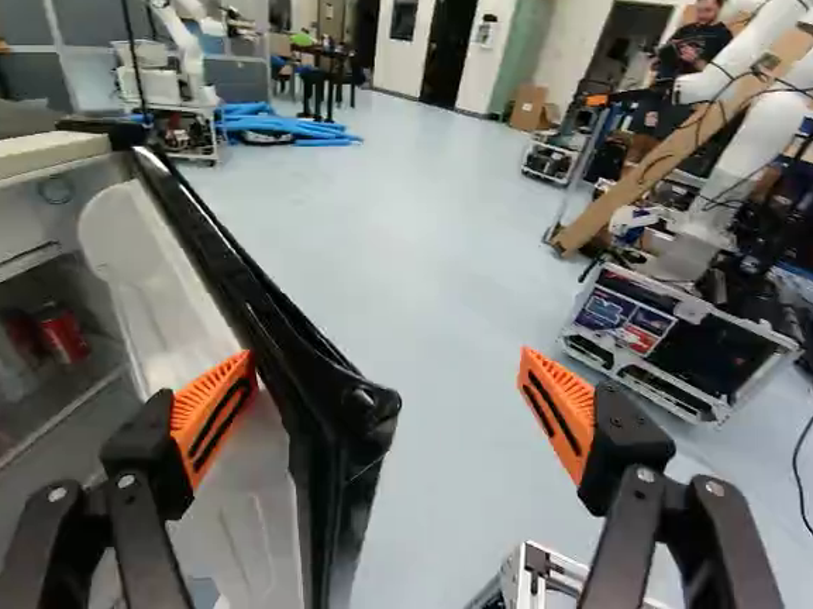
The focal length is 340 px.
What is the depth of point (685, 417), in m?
1.127
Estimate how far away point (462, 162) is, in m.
3.644
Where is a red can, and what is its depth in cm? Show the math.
Position in the image: (61, 334)
Endpoints: (46, 304), (75, 361)
Size in the image = √((75 - 46)² + (361 - 304)²) = 64 px
True size ≈ 10.7 cm
Depth = focal length × true size / size in the image = 340 × 10.7 / 64 = 56.8 cm
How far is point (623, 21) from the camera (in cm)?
488.8
